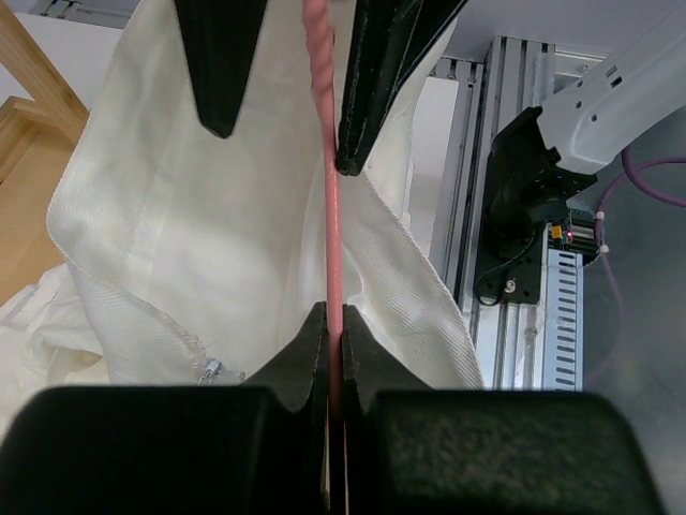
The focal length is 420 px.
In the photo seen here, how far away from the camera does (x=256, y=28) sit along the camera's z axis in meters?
0.116

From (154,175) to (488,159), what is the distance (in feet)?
1.520

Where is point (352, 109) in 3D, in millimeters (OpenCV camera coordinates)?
(2, -37, 101)

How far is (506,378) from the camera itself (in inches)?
16.72

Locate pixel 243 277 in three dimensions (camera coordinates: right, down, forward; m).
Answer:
(-0.042, 0.007, 0.173)

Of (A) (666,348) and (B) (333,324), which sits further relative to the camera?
(A) (666,348)

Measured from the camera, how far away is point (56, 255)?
483 millimetres

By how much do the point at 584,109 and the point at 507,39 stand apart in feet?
1.236

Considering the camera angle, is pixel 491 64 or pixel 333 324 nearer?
pixel 333 324

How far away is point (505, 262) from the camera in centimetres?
46.6

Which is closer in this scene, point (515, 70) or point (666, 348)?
point (666, 348)

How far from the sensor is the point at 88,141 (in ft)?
0.483

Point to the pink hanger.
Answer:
[330, 215]

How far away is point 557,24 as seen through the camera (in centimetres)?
58.6

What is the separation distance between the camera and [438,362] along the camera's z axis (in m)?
0.140

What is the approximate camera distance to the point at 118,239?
159 mm

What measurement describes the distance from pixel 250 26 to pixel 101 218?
0.090 m

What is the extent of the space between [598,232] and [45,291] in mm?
552
